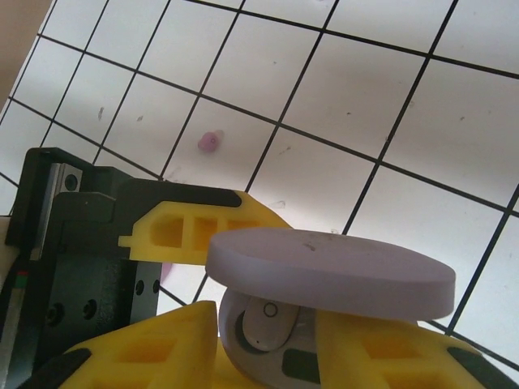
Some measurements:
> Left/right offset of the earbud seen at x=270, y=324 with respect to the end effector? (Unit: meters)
Roughly 0.001 meters right.
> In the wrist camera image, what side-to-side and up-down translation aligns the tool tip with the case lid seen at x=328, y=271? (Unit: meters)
You'd go 0.012 meters right and 0.031 meters up.
